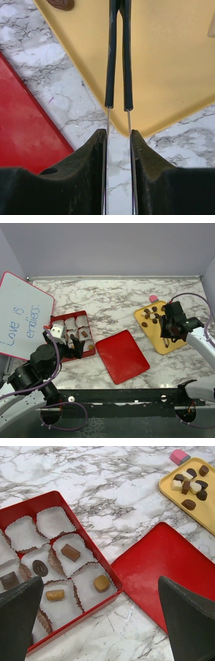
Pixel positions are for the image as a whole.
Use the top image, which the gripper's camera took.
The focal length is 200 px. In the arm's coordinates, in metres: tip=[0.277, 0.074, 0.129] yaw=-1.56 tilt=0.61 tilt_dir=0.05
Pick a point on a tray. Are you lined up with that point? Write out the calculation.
Tray: at (203, 89)
Going straight down, the gripper lands at: (124, 101)
Error right in the picture ~ 0.103 m
Error up in the picture ~ 0.016 m
Picture right, in the arm's axes = (cos(yaw), sin(yaw)) = (cos(-1.56), sin(-1.56)) = (0.011, -1.000)
Picture up, in the arm's axes = (-sin(yaw), cos(yaw)) = (1.000, 0.011)
Move = error right * picture right + error up * picture up = 0.103 * (0.011, -1.000) + 0.016 * (1.000, 0.011) = (0.017, -0.103) m
New position = tip + move = (0.277, 0.074) + (0.017, -0.103) = (0.294, -0.029) m
Distance to move = sqrt(0.017**2 + (-0.103)**2) = 0.104 m
Lined up (within 0.02 m)? 0.104 >= 0.02, so no
